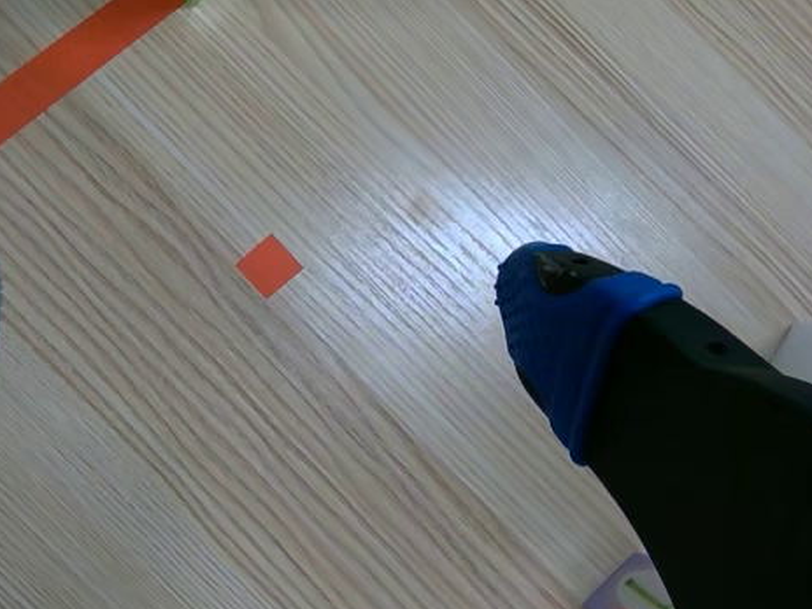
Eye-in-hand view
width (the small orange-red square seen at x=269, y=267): 19 millimetres.
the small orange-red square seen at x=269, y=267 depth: 276 millimetres.
